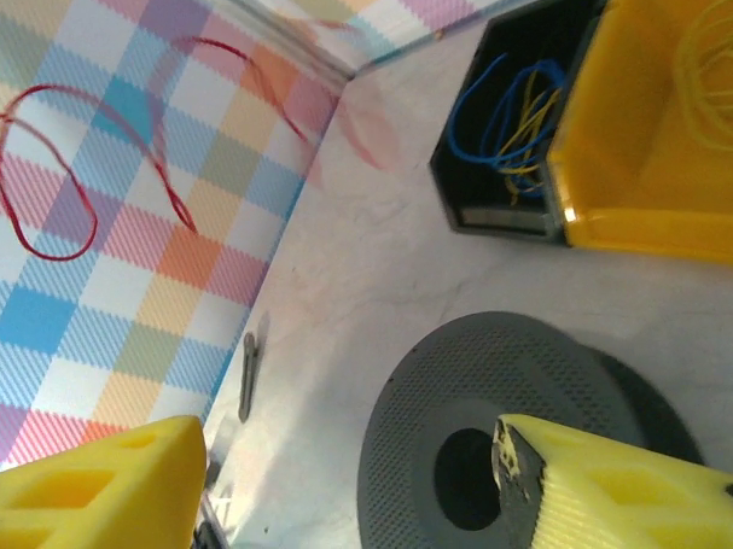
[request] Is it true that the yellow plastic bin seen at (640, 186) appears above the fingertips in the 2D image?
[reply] yes
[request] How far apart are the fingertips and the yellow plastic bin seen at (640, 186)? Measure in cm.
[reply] 31
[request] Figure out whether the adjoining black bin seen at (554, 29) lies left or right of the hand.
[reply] right
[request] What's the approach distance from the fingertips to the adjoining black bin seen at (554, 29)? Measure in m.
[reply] 0.35
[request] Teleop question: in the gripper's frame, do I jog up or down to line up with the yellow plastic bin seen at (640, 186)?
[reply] down
